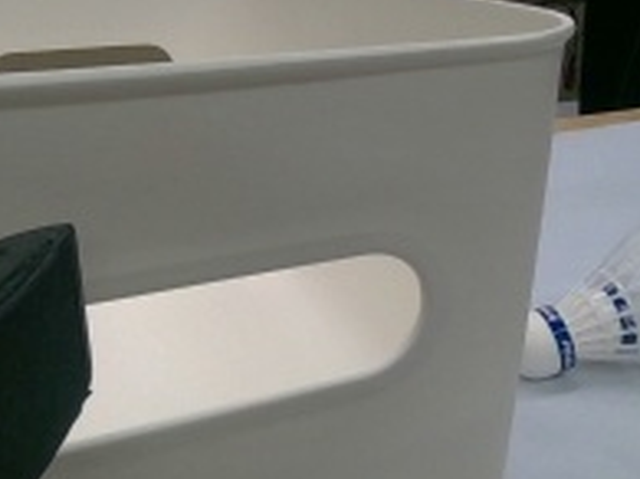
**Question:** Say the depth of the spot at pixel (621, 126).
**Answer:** 607 mm

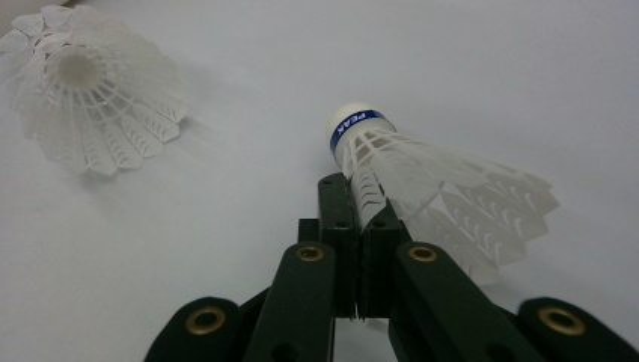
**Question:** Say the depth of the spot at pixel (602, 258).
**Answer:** 122 mm

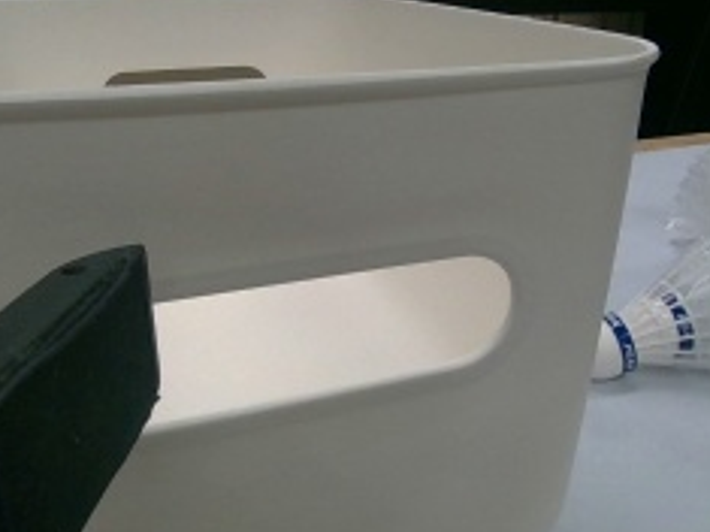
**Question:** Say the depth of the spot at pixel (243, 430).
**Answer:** 133 mm

